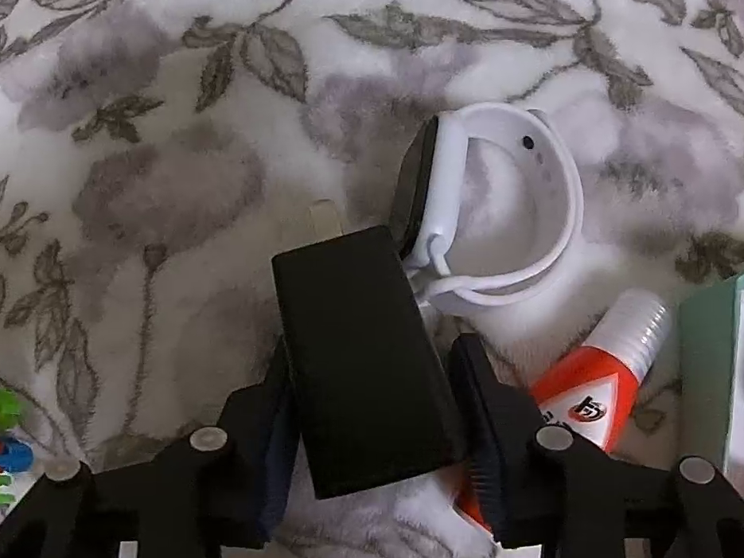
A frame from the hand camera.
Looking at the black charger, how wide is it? 0.027 m
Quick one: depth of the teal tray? 0.106 m
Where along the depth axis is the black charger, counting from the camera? 0.087 m
